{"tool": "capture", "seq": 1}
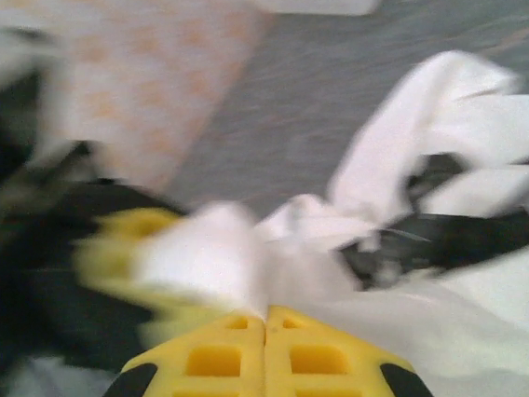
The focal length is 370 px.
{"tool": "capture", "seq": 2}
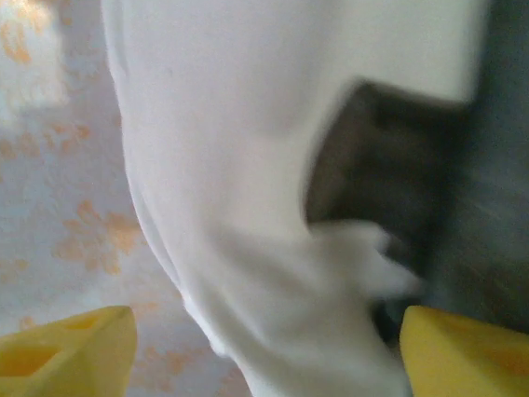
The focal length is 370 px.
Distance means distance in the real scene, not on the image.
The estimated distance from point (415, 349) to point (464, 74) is 6.3 centimeters.
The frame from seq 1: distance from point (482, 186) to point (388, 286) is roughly 9.1 centimeters
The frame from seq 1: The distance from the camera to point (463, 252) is 23.8 centimeters.
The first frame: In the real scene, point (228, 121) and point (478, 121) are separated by 41.6 centimeters, point to point.
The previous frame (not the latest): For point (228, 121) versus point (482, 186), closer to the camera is point (482, 186).
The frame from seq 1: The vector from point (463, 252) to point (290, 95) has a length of 37.7 centimeters.
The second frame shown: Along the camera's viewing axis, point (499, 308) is 8.1 centimeters out.
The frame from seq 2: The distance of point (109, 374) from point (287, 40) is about 11.3 centimeters.
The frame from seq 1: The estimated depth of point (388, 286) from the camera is 24.7 centimeters.
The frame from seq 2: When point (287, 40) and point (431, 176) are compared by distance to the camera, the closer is point (431, 176).
